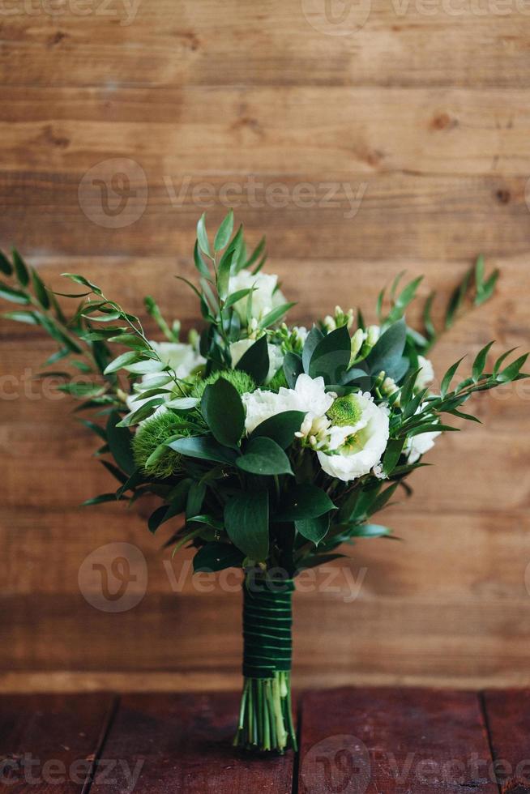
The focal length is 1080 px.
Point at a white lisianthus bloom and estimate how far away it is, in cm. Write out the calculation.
Position in the image: (288, 401)
Opposite edges: (246, 410), (332, 395)
Apparent size = sqrt((332 - 246)^2 + (410 - 395)^2) = 87 px
Actual size ≈ 6.6 cm
Depth = focal length * actual size / apparent size = 1080 * 6.6 / 87 = 81.9 cm
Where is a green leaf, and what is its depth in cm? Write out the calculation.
Position in the image: (224, 412)
Opposite edges: (215, 381), (232, 446)
Apparent size = sqrt((232 - 215)^2 + (446 - 381)^2) = 67 px
Actual size ≈ 5.0 cm
Depth = focal length * actual size / apparent size = 1080 * 5.0 / 67 = 80.6 cm
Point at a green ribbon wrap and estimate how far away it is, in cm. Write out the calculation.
Position in the image: (267, 627)
Opposite edges: (265, 677), (269, 579)
Apparent size = sqrt((269 - 265)^2 + (677 - 579)^2) = 98 px
Actual size ≈ 8.2 cm
Depth = focal length * actual size / apparent size = 1080 * 8.2 / 98 = 90.4 cm
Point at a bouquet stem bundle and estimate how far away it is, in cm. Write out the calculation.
Position in the image: (266, 666)
Opposite edges: (266, 578), (266, 750)
Apparent size = 750 - 578 = 172 px
Actual size ≈ 14.4 cm
Depth = focal length * actual size / apparent size = 1080 * 14.4 / 172 = 90.4 cm
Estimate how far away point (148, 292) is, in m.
1.057
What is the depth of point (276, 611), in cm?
90.6
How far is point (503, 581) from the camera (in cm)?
106.8
